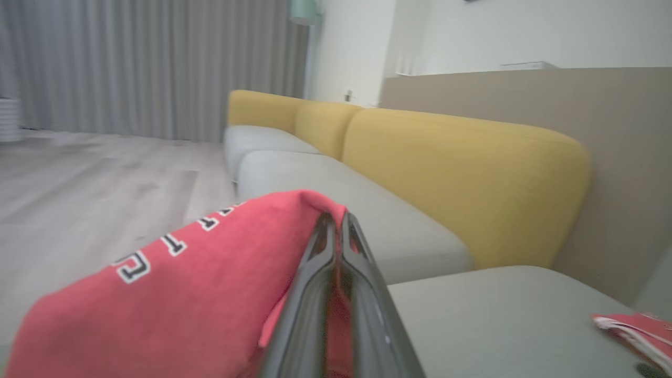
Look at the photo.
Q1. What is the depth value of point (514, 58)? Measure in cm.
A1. 120.9 centimeters.

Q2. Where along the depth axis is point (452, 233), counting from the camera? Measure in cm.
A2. 76.3 centimeters.

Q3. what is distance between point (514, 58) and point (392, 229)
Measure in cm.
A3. 117.3 centimeters.

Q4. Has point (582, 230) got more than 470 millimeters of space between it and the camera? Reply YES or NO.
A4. YES.

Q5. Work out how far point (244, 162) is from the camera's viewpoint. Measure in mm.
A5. 1329 millimeters.

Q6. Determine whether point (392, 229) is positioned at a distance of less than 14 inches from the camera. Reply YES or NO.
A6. NO.

